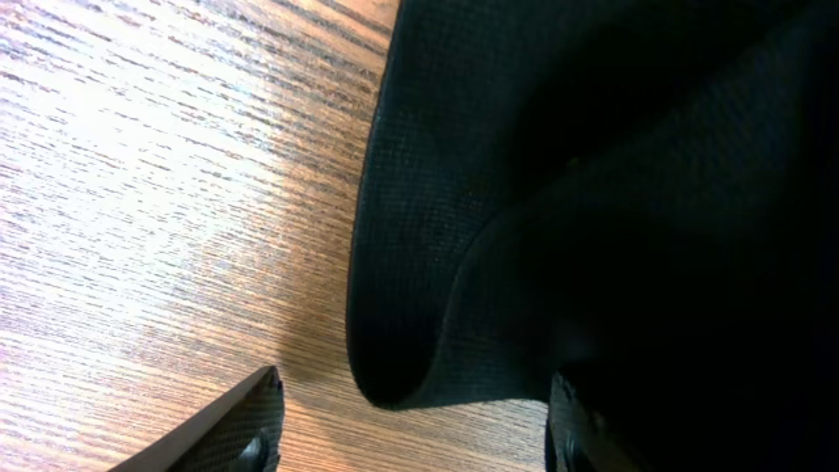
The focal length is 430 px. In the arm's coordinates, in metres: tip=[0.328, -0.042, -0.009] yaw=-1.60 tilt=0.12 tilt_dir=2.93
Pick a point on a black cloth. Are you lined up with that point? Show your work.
Black cloth: pixel (595, 236)
Where the gripper would land: (416, 375)
Error right in the image ≈ 0.033 m
Error up in the image ≈ 0.038 m
Image right, in the arm's axes = (cos(yaw), sin(yaw)) = (cos(-1.60), sin(-1.60)) = (-0.029, -1.000)
Image up, in the arm's axes = (-sin(yaw), cos(yaw)) = (1.000, -0.029)
Move = error right × image right + error up × image up = 0.033 × (-0.029, -1.000) + 0.038 × (1.000, -0.029) = (0.037, -0.034) m
New position = tip + move = (0.328, -0.042) + (0.037, -0.034) = (0.365, -0.076) m
Distance to move = √(0.037² + (-0.034)²) = 0.050 m
Lined up (within 0.02 m)? 0.050 ≥ 0.02, so no
